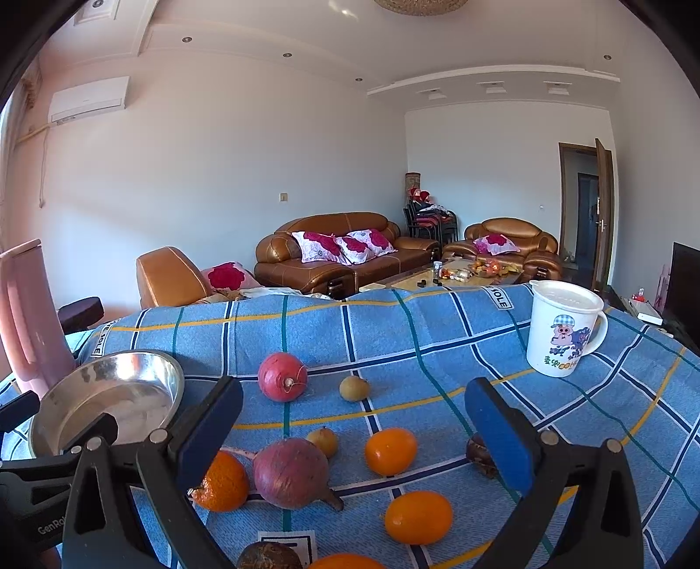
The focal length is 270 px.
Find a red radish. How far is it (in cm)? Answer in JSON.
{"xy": [282, 377], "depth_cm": 23.9}
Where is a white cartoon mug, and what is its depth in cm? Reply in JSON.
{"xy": [562, 333], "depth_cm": 22.6}
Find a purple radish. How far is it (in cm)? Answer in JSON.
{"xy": [291, 473], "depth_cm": 13.0}
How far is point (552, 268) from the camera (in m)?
2.34
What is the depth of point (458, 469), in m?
0.16
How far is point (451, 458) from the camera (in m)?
0.17
